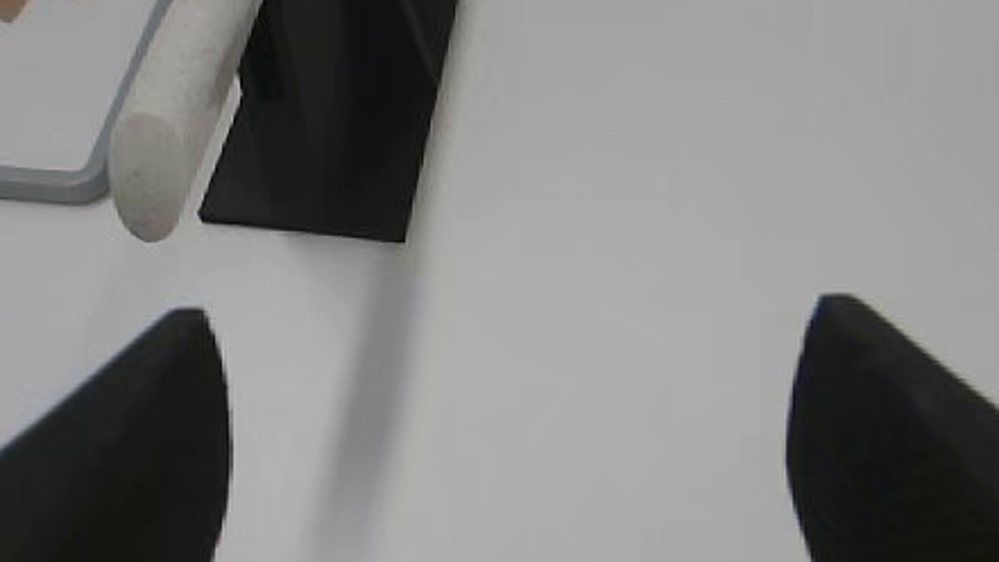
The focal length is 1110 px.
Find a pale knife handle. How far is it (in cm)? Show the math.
Pixel: (168, 118)
Opposite edges: (158, 25), (238, 57)
Size in pixels = sqrt((238 - 158)**2 + (57 - 25)**2) = 86 px
Actual size ~ 2.1 cm
Depth = focal length * actual size / size in pixels = 1110 * 2.1 / 86 = 27.1 cm
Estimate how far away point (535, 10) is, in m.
0.490
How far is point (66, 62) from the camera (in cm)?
45.5
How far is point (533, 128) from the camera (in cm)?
44.8
